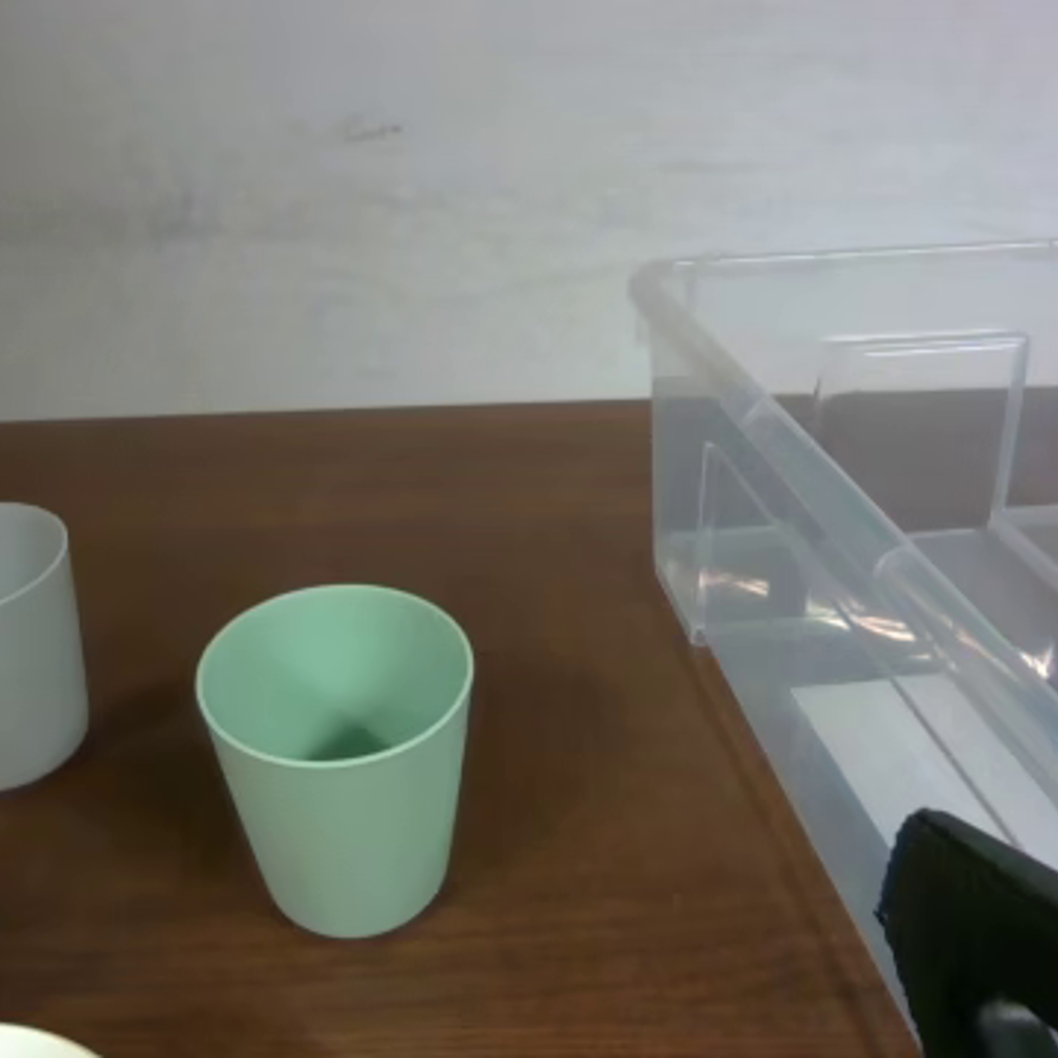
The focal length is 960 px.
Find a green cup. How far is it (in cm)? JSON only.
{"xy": [336, 665], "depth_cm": 30.5}
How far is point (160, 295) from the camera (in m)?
0.60
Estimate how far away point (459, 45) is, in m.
0.53
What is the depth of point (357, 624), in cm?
29.8
